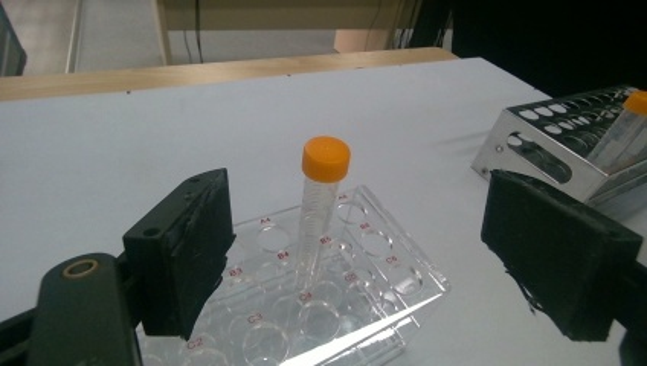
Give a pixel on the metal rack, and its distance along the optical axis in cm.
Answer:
(563, 138), 28.7 cm

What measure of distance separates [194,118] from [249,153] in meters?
0.084

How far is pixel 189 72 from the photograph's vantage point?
46.7cm

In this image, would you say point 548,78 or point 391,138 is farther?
point 548,78

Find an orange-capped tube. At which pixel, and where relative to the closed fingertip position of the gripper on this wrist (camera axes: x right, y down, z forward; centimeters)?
[321, 200], offset (-1.1, 0.6, 4.3)

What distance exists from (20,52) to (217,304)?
2037 mm

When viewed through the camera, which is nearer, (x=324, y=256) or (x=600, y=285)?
(x=600, y=285)

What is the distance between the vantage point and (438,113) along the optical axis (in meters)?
0.441

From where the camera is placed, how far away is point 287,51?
2.225 m

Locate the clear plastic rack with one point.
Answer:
(397, 293)

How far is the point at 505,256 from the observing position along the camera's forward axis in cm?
9.2

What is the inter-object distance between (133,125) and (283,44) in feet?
7.063

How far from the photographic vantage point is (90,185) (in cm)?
26.8

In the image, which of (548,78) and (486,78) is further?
(548,78)

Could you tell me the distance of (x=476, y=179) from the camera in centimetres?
34.8

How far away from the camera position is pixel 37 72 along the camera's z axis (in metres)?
1.632

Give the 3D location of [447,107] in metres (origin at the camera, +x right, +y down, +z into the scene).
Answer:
(0.173, -0.105, 0.457)

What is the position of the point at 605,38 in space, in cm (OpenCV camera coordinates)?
(79.2, -40.6, 92.4)

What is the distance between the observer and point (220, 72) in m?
0.479

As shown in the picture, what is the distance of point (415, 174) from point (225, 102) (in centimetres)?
23.1
